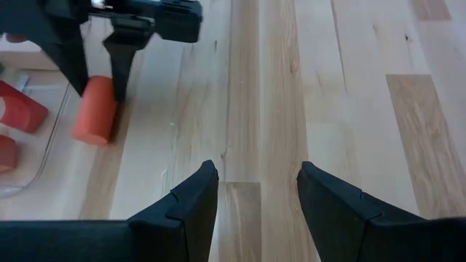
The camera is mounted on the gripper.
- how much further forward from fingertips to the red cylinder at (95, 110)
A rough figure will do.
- Still 11 cm.
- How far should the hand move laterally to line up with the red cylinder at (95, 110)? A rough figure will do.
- Estimate: 14 cm to the left.
